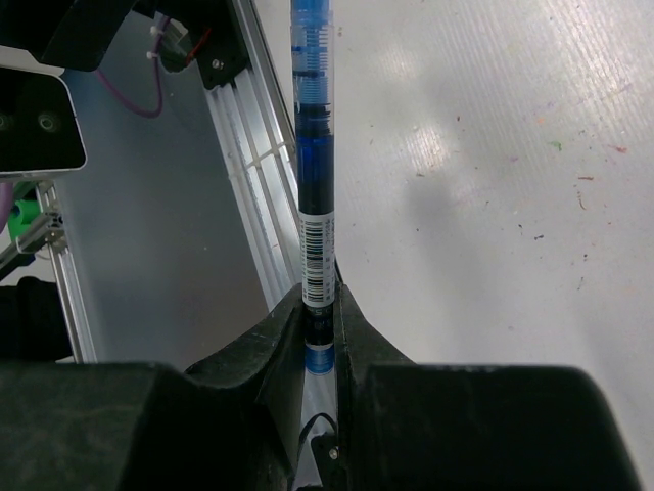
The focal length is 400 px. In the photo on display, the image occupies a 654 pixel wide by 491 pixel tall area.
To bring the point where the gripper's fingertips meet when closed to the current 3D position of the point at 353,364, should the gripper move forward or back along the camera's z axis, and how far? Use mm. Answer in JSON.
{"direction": "back", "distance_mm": 71}

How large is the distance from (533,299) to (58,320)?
98.1cm

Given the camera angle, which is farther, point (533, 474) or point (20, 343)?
point (20, 343)

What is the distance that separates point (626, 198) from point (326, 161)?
0.27 m

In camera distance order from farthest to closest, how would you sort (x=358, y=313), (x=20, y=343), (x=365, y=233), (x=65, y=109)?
1. (x=20, y=343)
2. (x=365, y=233)
3. (x=65, y=109)
4. (x=358, y=313)

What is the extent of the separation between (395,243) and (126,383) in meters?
0.34

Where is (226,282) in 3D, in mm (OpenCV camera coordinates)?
(-132, 48, 491)

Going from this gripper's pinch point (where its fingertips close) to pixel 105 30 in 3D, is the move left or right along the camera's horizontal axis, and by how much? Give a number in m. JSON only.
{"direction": "left", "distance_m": 0.076}

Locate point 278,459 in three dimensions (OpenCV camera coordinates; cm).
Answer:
(-1.1, 4.1, 7.7)

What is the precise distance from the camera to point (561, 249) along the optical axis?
298 millimetres

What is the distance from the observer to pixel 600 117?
0.918 feet

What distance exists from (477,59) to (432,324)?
0.22 m

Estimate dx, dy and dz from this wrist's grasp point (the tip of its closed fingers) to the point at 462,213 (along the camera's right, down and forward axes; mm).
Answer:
(112, -44, 186)

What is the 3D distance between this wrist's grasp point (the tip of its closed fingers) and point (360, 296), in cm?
24.7

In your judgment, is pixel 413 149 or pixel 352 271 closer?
pixel 413 149

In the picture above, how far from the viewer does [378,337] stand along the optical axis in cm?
9.5

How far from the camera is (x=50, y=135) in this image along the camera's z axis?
167mm

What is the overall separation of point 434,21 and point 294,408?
0.34 meters

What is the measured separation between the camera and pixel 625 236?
0.905ft

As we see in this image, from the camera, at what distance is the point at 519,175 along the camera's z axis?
310 mm

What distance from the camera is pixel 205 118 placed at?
0.49 meters

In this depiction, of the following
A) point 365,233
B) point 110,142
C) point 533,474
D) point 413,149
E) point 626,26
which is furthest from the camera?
point 110,142

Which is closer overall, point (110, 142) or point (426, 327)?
point (426, 327)

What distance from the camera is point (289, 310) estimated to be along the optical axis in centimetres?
11.4

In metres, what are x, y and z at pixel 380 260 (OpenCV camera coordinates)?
(0.043, 0.016, 0.378)

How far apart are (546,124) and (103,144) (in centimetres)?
61.8

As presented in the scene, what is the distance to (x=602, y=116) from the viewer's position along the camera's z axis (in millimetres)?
279
